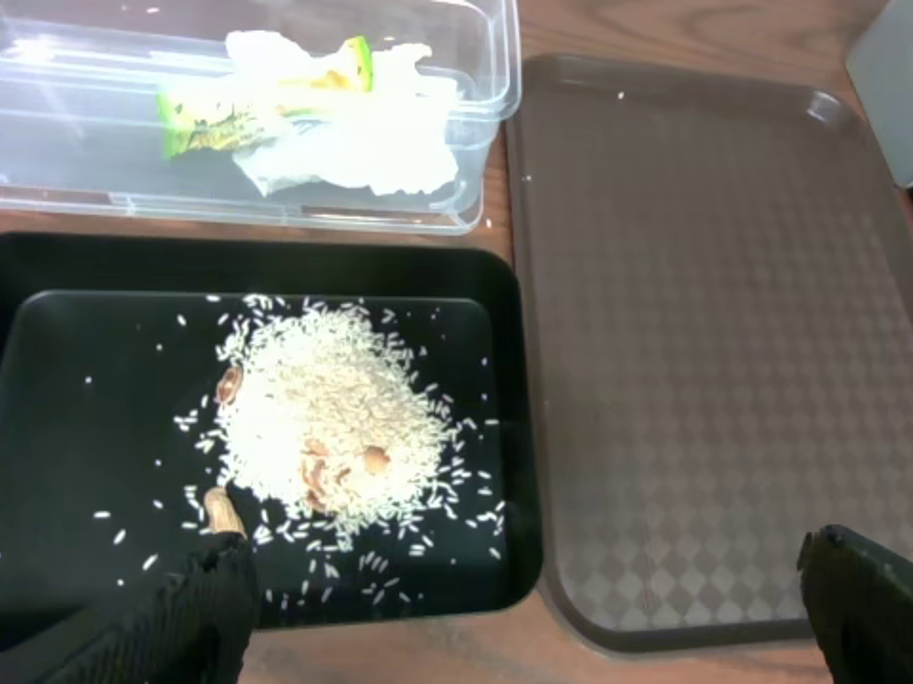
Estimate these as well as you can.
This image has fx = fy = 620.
- the black tray located at 50,388 fingertip range: 12 in.
